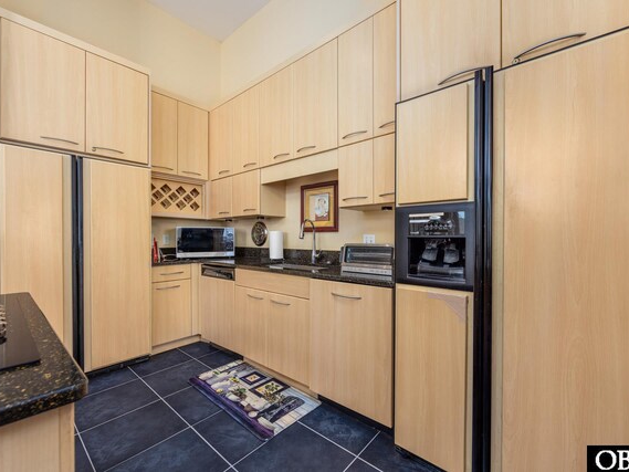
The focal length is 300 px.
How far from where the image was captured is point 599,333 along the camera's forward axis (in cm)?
98

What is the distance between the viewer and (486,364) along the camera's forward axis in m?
1.21

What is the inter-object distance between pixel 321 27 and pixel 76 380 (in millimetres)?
3083

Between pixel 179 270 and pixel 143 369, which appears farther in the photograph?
pixel 179 270

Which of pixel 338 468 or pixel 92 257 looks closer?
pixel 338 468

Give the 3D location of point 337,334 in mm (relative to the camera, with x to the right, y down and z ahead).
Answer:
(143, 595, 1783)

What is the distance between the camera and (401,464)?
1.43 meters

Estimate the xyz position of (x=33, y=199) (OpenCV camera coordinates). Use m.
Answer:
(-1.91, -0.25, 2.06)

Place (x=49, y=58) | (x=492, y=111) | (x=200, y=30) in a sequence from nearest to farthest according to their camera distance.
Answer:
(x=492, y=111), (x=49, y=58), (x=200, y=30)

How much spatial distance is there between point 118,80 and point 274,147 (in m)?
1.35

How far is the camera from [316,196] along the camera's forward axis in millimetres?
2682

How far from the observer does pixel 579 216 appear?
1.01m

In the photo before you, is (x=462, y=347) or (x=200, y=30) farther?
(x=200, y=30)

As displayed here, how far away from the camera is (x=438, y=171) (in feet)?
4.35

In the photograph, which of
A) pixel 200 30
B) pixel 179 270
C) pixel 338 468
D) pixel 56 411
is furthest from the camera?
pixel 200 30

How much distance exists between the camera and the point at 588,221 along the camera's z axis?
99cm

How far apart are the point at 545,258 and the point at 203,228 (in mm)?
2879

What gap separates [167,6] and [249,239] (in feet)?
8.53

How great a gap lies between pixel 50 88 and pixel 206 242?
167cm

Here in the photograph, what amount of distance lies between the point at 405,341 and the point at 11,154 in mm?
2693

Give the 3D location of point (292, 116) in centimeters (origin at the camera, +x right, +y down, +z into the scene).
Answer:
(-17, -95, 237)

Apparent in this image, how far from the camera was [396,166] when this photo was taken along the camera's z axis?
1471mm

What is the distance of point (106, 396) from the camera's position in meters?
2.05
